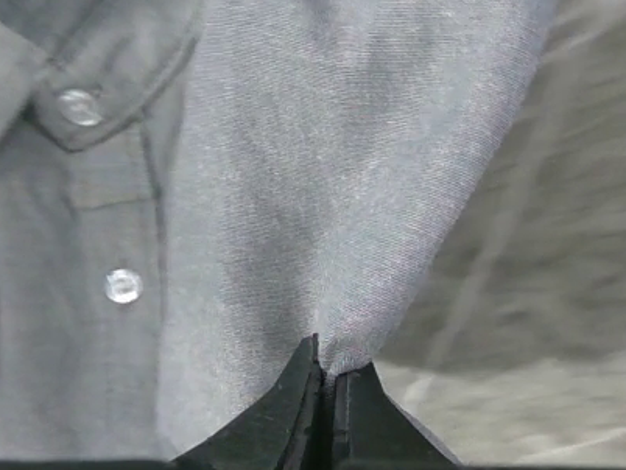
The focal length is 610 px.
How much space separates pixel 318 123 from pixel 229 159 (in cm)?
2.4

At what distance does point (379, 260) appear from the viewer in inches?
5.11

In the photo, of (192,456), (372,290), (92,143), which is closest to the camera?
(192,456)

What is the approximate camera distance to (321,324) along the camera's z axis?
137 millimetres

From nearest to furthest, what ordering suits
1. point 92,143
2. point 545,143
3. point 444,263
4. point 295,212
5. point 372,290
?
point 372,290
point 295,212
point 92,143
point 545,143
point 444,263

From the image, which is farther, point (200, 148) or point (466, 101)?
point (200, 148)

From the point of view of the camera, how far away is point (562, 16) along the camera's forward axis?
22.9cm

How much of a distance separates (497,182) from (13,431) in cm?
20.7

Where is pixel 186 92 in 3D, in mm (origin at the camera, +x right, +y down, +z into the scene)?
(-34, -39, 173)

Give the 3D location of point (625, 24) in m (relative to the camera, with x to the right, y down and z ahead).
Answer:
(0.113, -0.076, 0.217)

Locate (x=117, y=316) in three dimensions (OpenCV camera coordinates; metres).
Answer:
(-0.063, 0.027, 0.201)

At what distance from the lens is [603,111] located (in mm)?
225

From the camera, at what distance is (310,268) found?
146 millimetres

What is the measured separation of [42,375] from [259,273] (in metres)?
0.108

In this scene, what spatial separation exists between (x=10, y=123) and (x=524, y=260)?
19.3cm

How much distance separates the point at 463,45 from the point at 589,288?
14.2 centimetres

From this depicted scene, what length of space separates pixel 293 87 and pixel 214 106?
0.074 ft

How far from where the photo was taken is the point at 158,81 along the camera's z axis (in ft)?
0.601

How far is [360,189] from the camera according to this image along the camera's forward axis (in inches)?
5.58

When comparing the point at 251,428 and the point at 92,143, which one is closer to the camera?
the point at 251,428

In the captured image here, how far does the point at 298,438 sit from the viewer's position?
8.5 cm

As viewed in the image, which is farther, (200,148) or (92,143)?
(92,143)

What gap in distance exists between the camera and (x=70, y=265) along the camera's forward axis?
0.674 feet
